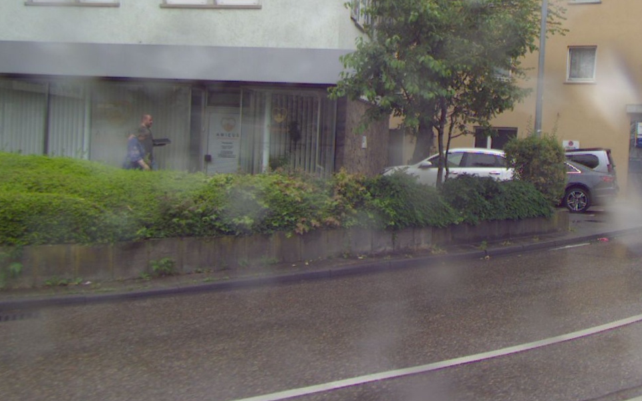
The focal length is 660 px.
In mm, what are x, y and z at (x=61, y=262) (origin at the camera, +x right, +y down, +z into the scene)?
(-2954, 671, 7930)

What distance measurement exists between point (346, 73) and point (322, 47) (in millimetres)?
2388

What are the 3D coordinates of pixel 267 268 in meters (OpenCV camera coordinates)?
(-0.68, 0.86, 8.80)

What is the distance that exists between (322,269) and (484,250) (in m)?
3.13

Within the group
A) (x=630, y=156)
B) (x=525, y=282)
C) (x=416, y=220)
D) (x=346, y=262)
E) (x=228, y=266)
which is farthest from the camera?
(x=630, y=156)

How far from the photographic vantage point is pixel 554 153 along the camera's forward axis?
1261 cm

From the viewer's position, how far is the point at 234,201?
28.9 feet

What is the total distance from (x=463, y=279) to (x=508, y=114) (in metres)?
15.1

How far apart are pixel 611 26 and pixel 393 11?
49.7 ft

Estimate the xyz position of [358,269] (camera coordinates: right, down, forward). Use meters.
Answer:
(0.55, 0.95, 9.52)

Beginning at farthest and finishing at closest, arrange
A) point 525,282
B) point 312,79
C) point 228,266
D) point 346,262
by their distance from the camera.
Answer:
point 312,79, point 525,282, point 346,262, point 228,266

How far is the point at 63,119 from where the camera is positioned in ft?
50.6

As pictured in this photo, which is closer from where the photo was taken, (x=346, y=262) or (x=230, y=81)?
(x=346, y=262)

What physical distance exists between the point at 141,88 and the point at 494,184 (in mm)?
8088

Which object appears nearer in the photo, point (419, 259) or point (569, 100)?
point (419, 259)

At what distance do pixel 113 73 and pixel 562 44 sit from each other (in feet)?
53.2

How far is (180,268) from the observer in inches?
332

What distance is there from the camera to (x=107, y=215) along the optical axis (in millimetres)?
8118

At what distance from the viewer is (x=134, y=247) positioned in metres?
8.24

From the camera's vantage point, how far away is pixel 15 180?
8.11 metres

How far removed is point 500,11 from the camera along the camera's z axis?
10616 mm

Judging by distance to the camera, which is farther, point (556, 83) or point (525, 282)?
point (556, 83)

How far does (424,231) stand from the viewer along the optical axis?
410 inches
